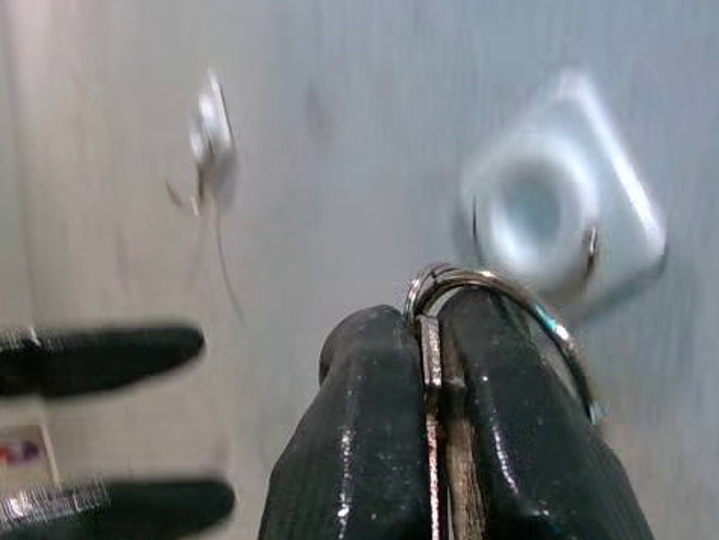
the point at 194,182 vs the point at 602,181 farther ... point at 194,182
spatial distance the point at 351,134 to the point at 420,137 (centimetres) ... 3.6
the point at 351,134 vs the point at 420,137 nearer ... point at 420,137
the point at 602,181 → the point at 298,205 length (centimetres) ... 13.4
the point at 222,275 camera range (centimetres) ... 30.9
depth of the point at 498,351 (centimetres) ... 7.5
